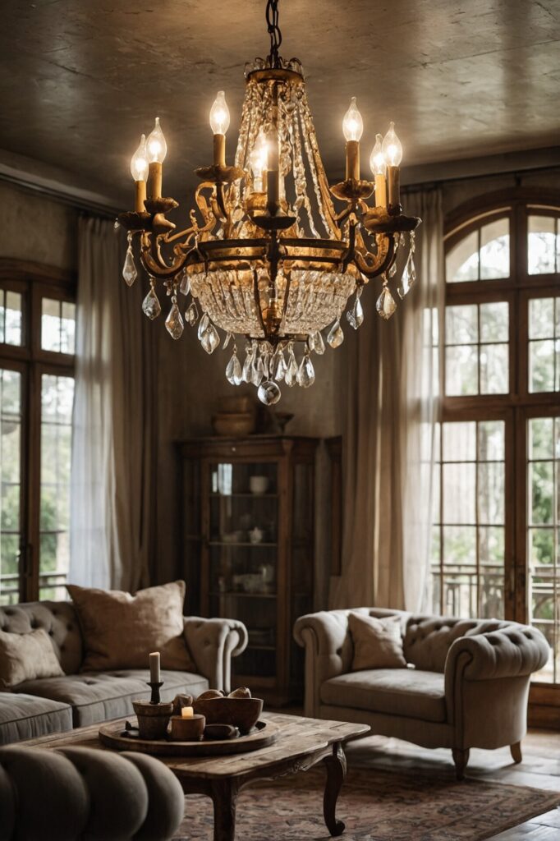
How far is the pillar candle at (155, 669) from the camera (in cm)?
456.2
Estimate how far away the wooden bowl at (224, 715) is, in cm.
459.0
